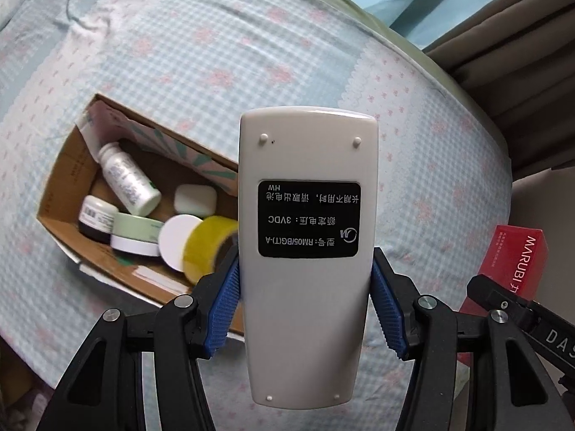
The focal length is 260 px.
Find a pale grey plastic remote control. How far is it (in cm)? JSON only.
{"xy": [308, 249], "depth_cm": 9.8}
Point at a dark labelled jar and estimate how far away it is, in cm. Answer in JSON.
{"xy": [96, 220], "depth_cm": 24.2}
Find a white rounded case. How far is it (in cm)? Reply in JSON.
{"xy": [195, 199], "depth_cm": 33.4}
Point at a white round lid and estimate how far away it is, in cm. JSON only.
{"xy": [178, 239], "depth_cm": 27.7}
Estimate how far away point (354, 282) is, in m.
0.10
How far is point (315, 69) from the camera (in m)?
0.42
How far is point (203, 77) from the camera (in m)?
0.37
